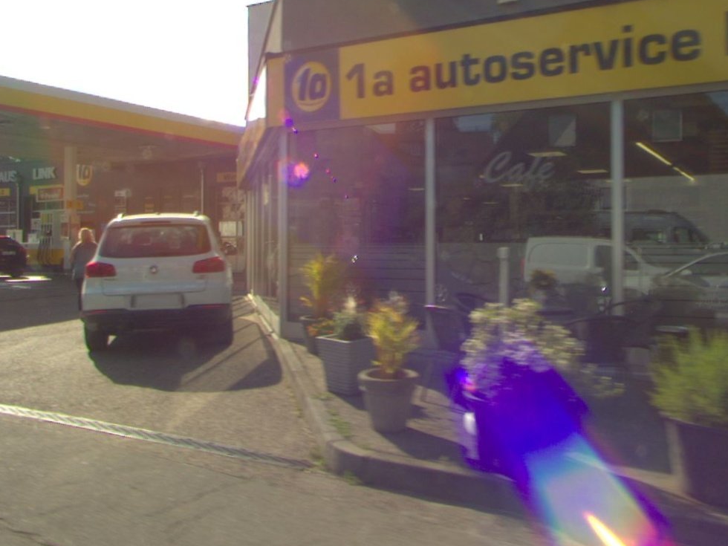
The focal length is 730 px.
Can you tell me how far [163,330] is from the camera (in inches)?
349

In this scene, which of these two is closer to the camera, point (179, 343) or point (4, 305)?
point (179, 343)

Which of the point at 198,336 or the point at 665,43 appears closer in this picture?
the point at 665,43

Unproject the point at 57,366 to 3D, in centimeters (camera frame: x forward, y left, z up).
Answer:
(817, 339, -99)

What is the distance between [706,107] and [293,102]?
4.80m

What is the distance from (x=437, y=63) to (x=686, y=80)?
2.40 m

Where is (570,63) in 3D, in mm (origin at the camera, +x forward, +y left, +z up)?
(6711, -1938, 1883)

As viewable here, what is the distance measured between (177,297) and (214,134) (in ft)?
59.9

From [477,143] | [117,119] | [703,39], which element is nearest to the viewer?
[703,39]

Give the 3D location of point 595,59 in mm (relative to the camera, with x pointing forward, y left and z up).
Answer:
(6620, -2136, 1892)

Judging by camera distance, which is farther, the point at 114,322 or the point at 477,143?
the point at 477,143

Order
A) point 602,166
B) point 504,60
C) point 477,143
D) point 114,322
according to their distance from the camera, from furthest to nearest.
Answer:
point 602,166
point 477,143
point 114,322
point 504,60

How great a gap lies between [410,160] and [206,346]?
621 centimetres

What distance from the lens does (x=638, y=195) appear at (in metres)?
19.0

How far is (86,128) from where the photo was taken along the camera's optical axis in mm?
23256

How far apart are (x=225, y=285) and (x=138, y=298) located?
1.02 meters

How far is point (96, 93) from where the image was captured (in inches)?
850

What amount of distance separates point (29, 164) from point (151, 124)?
50.5ft

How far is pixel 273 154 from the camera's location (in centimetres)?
1025

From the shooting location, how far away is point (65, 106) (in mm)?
20580

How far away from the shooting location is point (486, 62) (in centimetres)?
711

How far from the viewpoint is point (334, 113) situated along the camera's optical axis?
8.06 metres

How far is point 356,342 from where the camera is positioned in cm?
598
